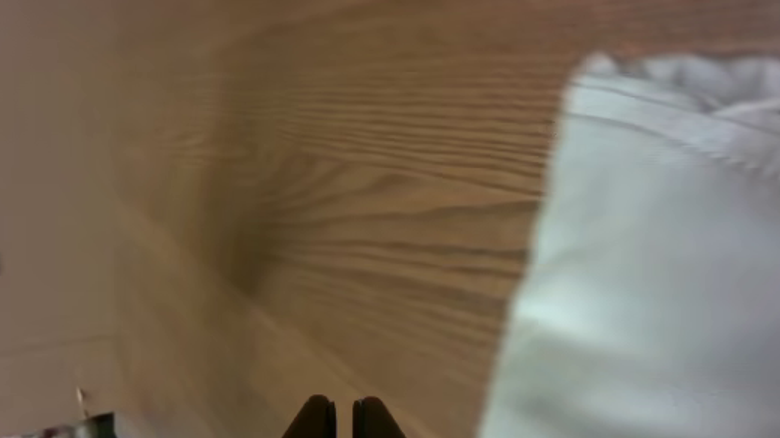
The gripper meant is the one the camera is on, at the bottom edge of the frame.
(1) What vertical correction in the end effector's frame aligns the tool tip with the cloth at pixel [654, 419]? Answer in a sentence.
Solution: The up/down offset of the cloth at pixel [654, 419] from the tool axis, in the tool frame, is 1.7 inches down.
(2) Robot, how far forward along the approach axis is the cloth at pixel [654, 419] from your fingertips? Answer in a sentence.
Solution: Along the tool axis, the cloth at pixel [654, 419] sits beyond the tool tip by 1.8 inches.
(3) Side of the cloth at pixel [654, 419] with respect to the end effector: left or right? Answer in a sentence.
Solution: To grasp the cloth at pixel [654, 419], the jaws have to slide right.
